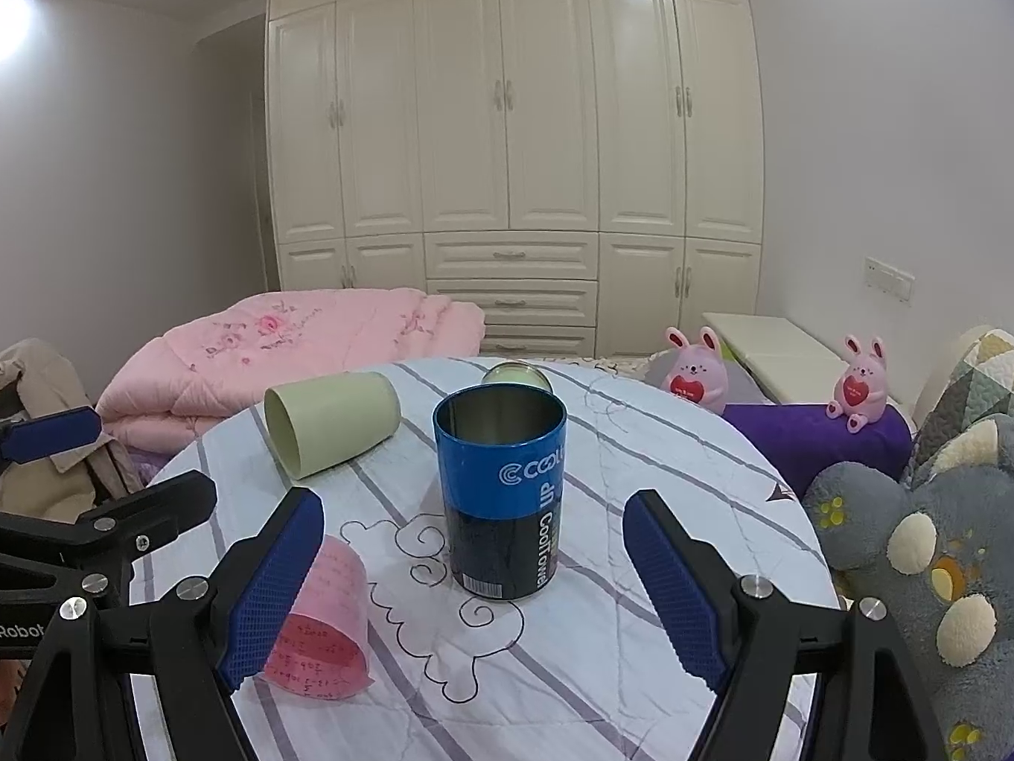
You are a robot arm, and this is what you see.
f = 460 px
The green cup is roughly 0.072 meters across.
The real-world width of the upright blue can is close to 0.060 meters.
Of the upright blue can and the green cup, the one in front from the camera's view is the upright blue can.
